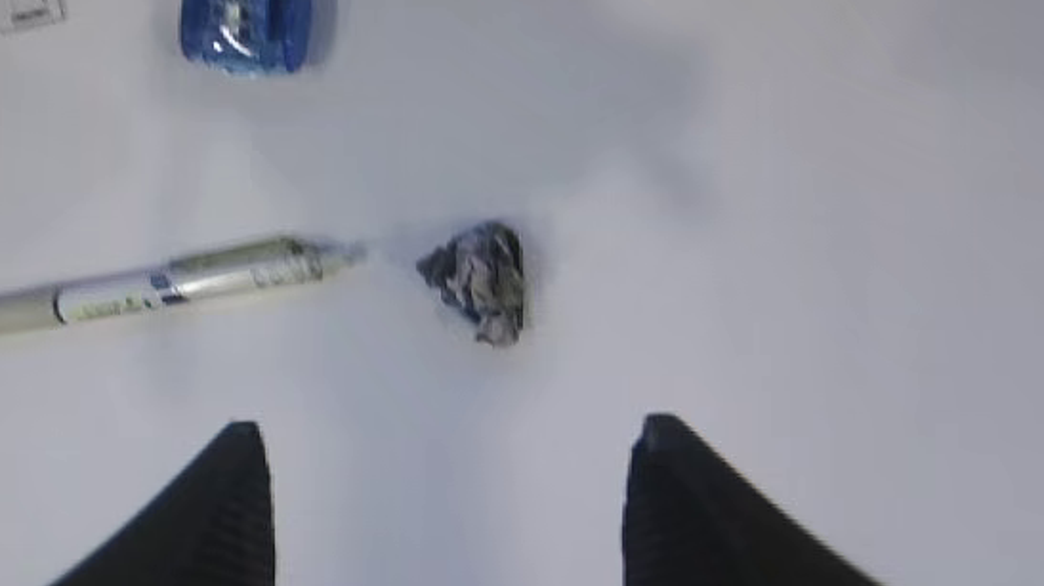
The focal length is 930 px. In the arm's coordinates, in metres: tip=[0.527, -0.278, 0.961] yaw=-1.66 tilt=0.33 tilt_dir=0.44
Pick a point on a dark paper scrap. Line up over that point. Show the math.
Dark paper scrap: pixel (478, 277)
Where the gripper would land: (523, 262)
Gap right in the picture ~ -0.012 m
Gap up in the picture ~ -0.003 m
Picture right, in the arm's axes = (cos(yaw), sin(yaw)) = (cos(-1.66), sin(-1.66)) = (-0.089, -0.996)
Picture up, in the arm's axes = (-sin(yaw), cos(yaw)) = (0.996, -0.089)
Move = gap right * picture right + gap up * picture up = -0.012 * (-0.089, -0.996) + (-0.003) * (0.996, -0.089) = (-0.002, 0.012) m
Target = tip + move = (0.527, -0.278) + (-0.002, 0.012) = (0.525, -0.266) m
Distance to move = sqrt((-0.002)**2 + 0.012**2) = 0.012 m
Lined up already (within 0.02 m)? 0.012 < 0.02, so yes
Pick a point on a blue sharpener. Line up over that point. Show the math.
Blue sharpener: pixel (243, 6)
Where the gripper would land: (523, 262)
Gap right in the picture ~ -0.082 m
Gap up in the picture ~ 0.074 m
Picture right, in the arm's axes = (cos(yaw), sin(yaw)) = (cos(-1.66), sin(-1.66)) = (-0.089, -0.996)
Picture up, in the arm's axes = (-sin(yaw), cos(yaw)) = (0.996, -0.089)
Move = gap right * picture right + gap up * picture up = -0.082 * (-0.089, -0.996) + 0.074 * (0.996, -0.089) = (0.081, 0.075) m
Target = tip + move = (0.527, -0.278) + (0.081, 0.075) = (0.608, -0.203) m
Distance to move = sqrt(0.081**2 + 0.075**2) = 0.110 m
Lined up already (within 0.02 m)? 0.110 >= 0.02, so no
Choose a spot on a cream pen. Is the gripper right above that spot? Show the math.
Cream pen: pixel (140, 291)
Where the gripper would land: (523, 262)
Gap right in the picture ~ -0.118 m
Gap up in the picture ~ -0.012 m
Picture right, in the arm's axes = (cos(yaw), sin(yaw)) = (cos(-1.66), sin(-1.66)) = (-0.089, -0.996)
Picture up, in the arm's axes = (-sin(yaw), cos(yaw)) = (0.996, -0.089)
Move = gap right * picture right + gap up * picture up = -0.118 * (-0.089, -0.996) + (-0.012) * (0.996, -0.089) = (-0.001, 0.119) m
Target = tip + move = (0.527, -0.278) + (-0.001, 0.119) = (0.526, -0.159) m
Distance to move = sqrt((-0.001)**2 + 0.119**2) = 0.119 m
Lined up (within 0.02 m)? 0.119 >= 0.02, so no
